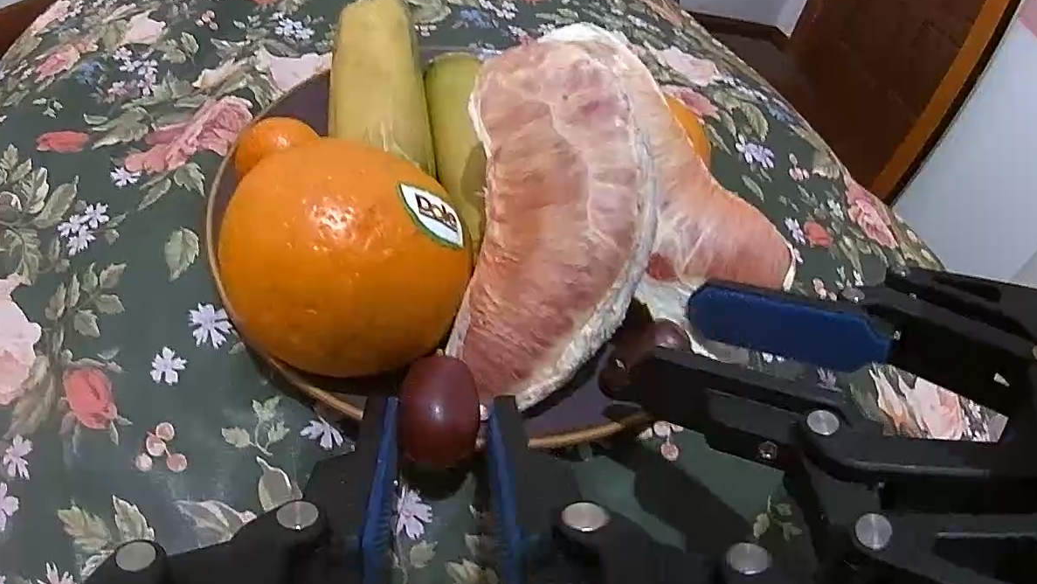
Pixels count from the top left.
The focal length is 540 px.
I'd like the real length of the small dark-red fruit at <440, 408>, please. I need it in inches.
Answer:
1.1 in
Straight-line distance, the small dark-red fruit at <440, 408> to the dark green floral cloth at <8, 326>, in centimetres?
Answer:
14.4 cm
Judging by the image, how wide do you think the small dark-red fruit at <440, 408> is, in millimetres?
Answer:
18 mm
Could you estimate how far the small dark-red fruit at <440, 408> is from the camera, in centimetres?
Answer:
11.4 cm
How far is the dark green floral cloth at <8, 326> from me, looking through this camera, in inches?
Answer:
5.2 in
